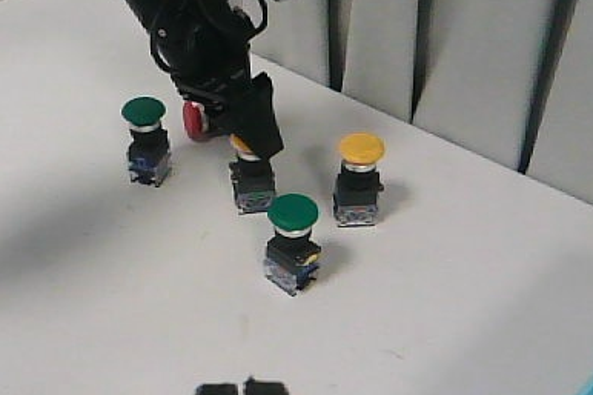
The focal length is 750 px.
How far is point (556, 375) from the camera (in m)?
0.548
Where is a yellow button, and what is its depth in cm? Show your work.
Position in the image: (360, 149)
Endpoints: (338, 149), (383, 149)
Apparent size = 383 - 338 = 45 px
Real size: about 3.6 cm
Depth = focal length * real size / apparent size = 750 * 3.6 / 45 = 60.0 cm
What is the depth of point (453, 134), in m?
0.746
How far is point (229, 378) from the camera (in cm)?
55.4
